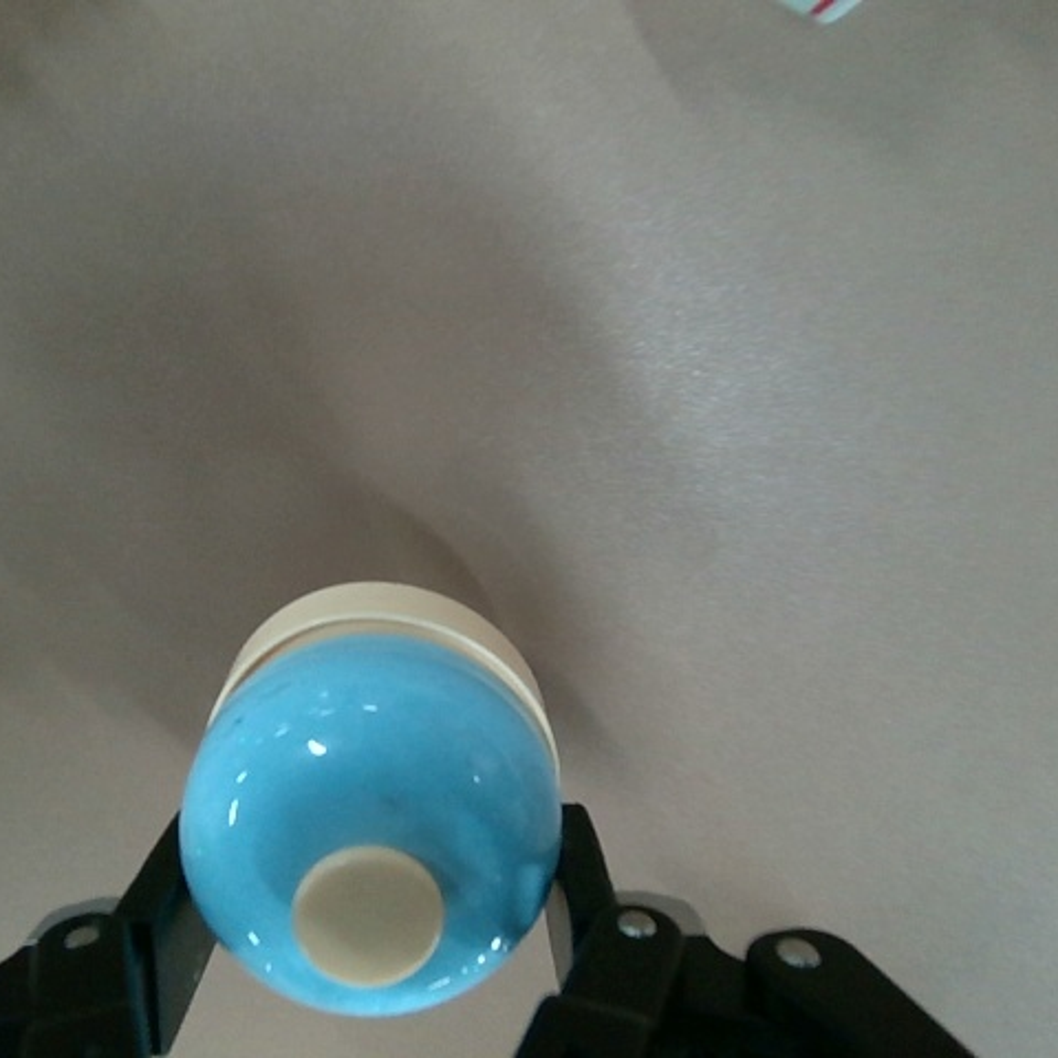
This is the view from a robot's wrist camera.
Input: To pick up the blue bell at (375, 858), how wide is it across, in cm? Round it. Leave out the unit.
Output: 5
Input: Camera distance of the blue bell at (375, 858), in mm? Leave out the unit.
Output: 111
